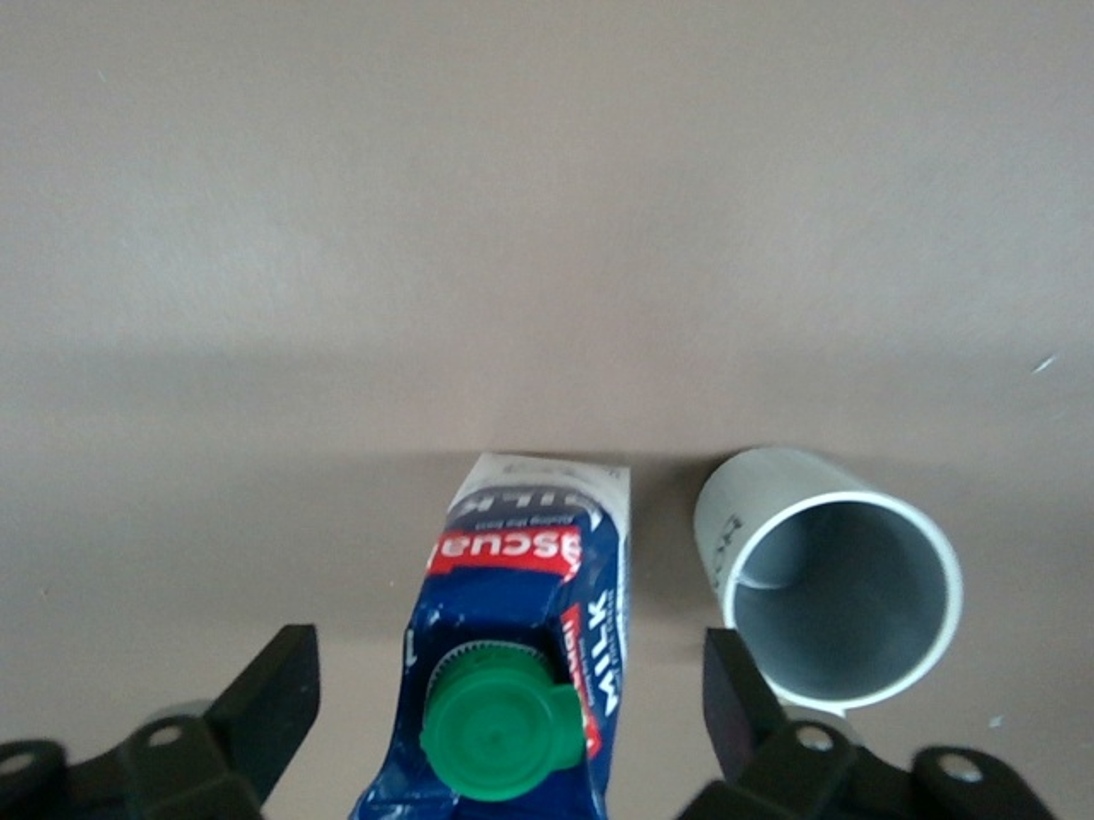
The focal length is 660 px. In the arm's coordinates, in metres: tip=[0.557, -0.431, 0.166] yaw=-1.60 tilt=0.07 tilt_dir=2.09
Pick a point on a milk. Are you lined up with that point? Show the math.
Milk: at (522, 668)
Spot straight below the gripper: (510, 667)
Error right in the picture ≈ 0.005 m
Error up in the picture ≈ 0.007 m
Picture right, in the arm's axes = (cos(yaw), sin(yaw)) = (cos(-1.60), sin(-1.60)) = (-0.029, -1.000)
Picture up, in the arm's axes = (-sin(yaw), cos(yaw)) = (1.000, -0.029)
Move = error right × picture right + error up × picture up = 0.005 × (-0.029, -1.000) + 0.007 × (1.000, -0.029) = (0.007, -0.005) m
Goal = tip + move = (0.557, -0.431) + (0.007, -0.005) = (0.564, -0.436) m
Distance to move = √(0.007² + (-0.005)²) = 0.009 m
Lined up (within 0.02 m)? 0.009 < 0.02, so yes
